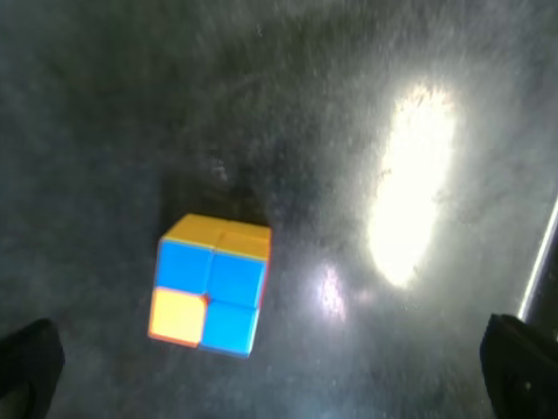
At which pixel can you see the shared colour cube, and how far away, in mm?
[210, 285], 177 mm

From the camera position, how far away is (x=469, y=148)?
21.3 centimetres

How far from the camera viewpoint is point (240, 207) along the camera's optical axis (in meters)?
0.220

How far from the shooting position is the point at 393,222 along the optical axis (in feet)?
0.729

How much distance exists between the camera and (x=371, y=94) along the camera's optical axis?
20.7 cm

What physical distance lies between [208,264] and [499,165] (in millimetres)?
163

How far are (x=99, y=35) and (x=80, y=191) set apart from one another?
3.50 inches

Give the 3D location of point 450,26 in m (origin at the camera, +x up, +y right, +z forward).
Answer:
(0.092, 0.086, 0.200)

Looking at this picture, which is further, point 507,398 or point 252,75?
point 252,75

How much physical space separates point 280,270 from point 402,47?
13.8 cm

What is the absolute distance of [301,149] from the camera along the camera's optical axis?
0.213 metres

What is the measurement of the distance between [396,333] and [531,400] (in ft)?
0.524

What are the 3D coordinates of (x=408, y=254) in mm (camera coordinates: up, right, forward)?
(-26, 74, 226)

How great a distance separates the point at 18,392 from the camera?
76 mm

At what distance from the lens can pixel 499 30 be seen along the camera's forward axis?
0.201m

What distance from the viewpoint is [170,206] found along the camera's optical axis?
0.220 m
